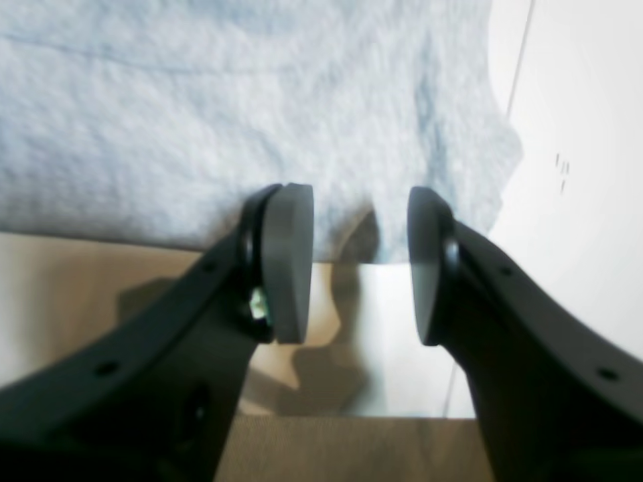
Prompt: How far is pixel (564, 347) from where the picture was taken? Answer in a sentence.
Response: Measured from the camera, pixel (564, 347) is 2.1 inches away.

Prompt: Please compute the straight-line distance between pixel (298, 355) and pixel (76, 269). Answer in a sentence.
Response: The distance separating pixel (298, 355) and pixel (76, 269) is roughly 3.2 inches.

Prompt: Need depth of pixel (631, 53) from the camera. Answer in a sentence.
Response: From the viewpoint of this photo, pixel (631, 53) is 6.2 inches away.

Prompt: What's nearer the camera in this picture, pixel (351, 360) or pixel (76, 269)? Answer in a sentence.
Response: Of pixel (351, 360) and pixel (76, 269), the lower depth value goes to pixel (76, 269).

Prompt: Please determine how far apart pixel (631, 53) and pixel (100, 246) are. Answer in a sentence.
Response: The distance of pixel (631, 53) from pixel (100, 246) is about 9.3 inches.

